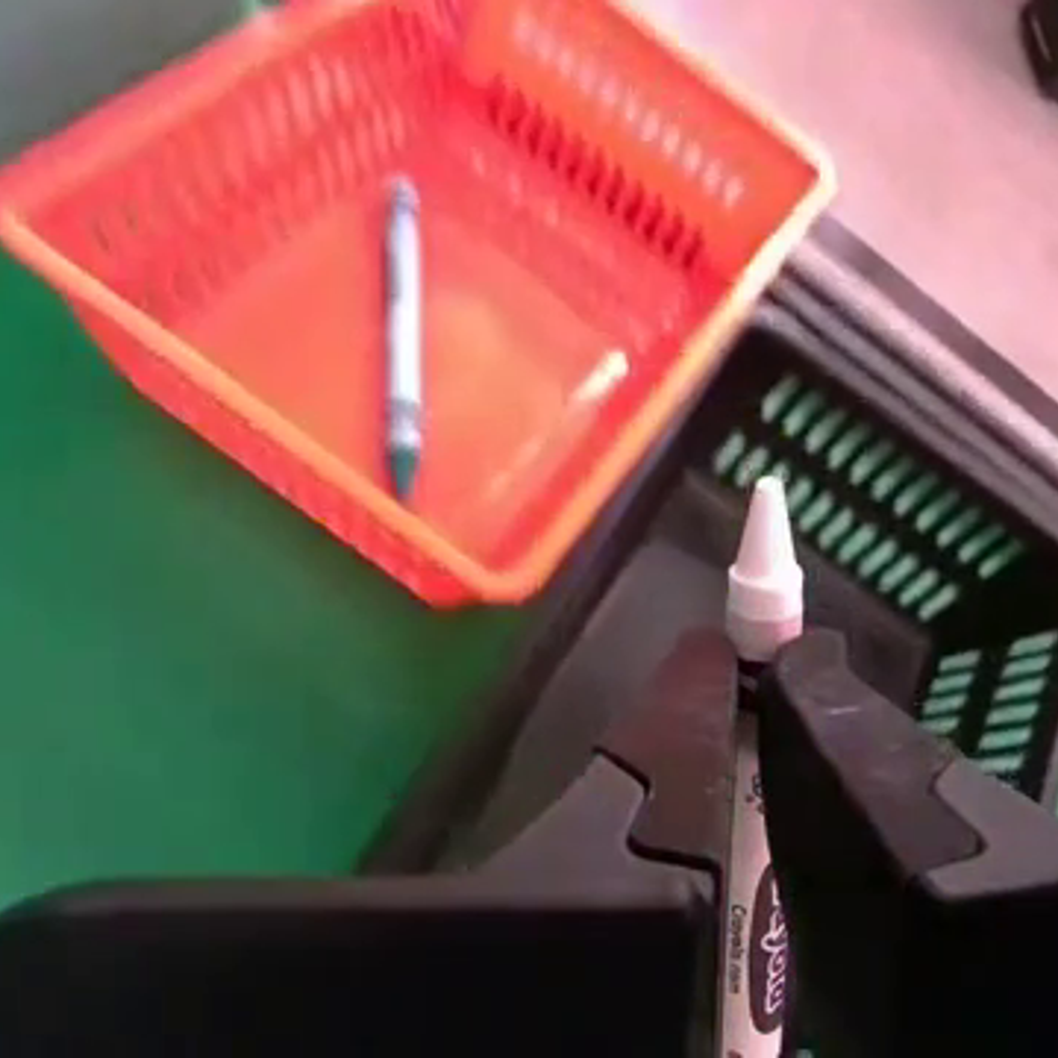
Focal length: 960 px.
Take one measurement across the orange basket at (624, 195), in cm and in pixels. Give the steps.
True span ≈ 11.7 cm
Edge pixels: (188, 58), (672, 412)
Span in pixels = √((672 − 188)² + (412 − 58)²) = 600 px
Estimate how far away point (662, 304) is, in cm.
27.6
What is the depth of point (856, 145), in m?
1.749
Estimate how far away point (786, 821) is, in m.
0.088
